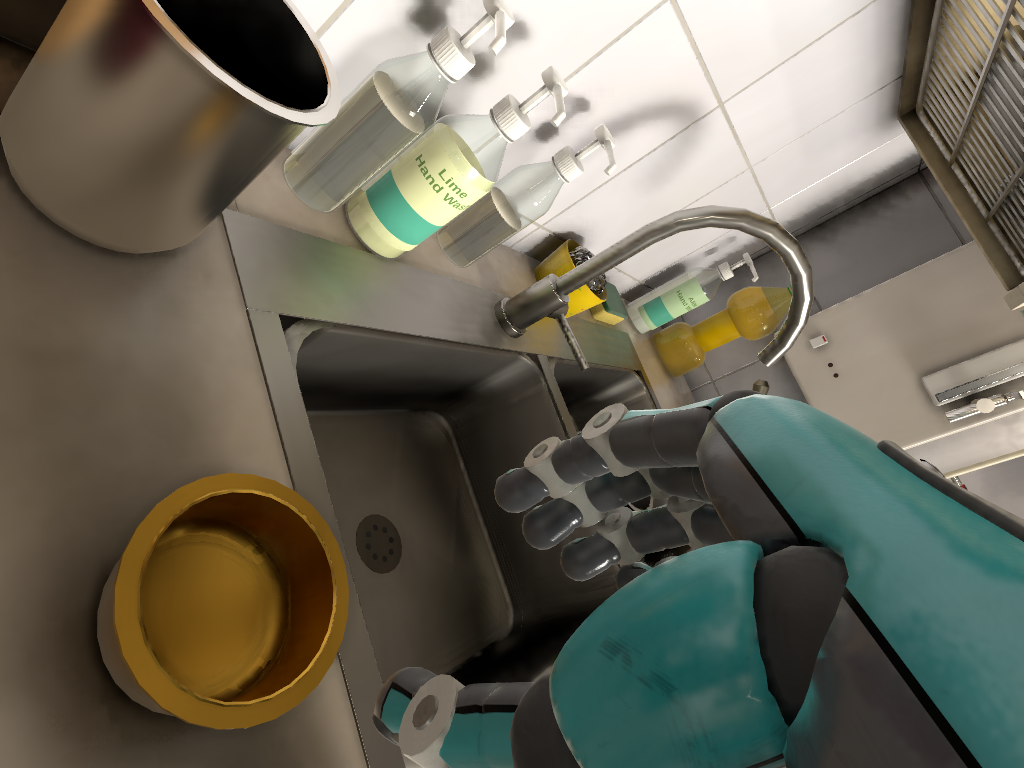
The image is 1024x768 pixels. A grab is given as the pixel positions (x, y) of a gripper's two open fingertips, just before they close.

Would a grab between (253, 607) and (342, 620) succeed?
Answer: Yes

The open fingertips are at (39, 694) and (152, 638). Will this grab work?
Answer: Yes

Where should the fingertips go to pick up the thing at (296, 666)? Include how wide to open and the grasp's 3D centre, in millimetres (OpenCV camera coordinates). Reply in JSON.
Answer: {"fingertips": [[168, 476], [192, 546]], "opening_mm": 34, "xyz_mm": [-153, 59, 266]}

